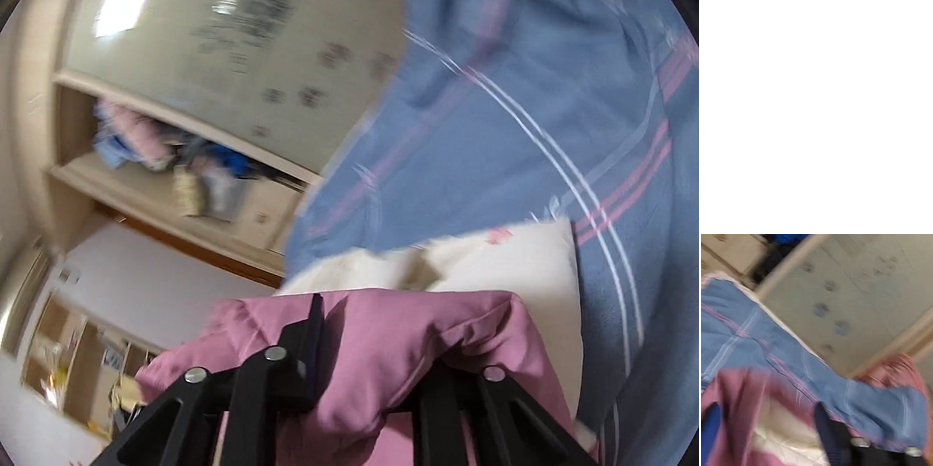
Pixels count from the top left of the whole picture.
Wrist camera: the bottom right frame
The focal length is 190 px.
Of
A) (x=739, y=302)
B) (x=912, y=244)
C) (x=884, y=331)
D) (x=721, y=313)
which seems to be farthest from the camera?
(x=884, y=331)

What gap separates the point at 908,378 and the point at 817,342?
554mm

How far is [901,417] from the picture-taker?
795 mm

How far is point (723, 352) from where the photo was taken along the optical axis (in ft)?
1.39

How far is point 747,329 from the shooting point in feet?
1.84

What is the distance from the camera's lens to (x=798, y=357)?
0.78 m

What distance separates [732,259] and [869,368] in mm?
1013

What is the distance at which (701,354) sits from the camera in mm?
364

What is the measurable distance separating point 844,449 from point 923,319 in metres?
1.23

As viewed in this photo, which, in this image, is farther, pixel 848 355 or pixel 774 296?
pixel 848 355

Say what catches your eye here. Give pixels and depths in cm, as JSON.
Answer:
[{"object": "frosted sliding door", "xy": [891, 276], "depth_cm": 91.9}]

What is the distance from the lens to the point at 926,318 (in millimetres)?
1067

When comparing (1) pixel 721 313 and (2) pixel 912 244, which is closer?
(1) pixel 721 313

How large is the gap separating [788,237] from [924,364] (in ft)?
4.03

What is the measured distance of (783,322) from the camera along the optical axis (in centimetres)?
99.4

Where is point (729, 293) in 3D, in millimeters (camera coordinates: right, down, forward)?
(-308, -210, 622)

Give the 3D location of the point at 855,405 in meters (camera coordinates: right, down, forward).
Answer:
(0.192, 0.256, 0.879)

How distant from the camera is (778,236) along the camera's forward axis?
0.77 metres
